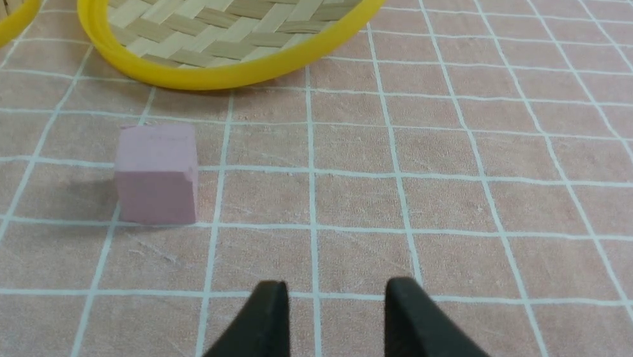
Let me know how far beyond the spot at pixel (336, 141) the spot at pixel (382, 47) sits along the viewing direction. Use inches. 3.1
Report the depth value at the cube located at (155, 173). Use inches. 10.0
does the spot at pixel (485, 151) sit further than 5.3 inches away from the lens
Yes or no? Yes.
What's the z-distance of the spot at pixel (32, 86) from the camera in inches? 13.7
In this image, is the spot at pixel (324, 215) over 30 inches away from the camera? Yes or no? No.
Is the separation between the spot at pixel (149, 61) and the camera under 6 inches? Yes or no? No.
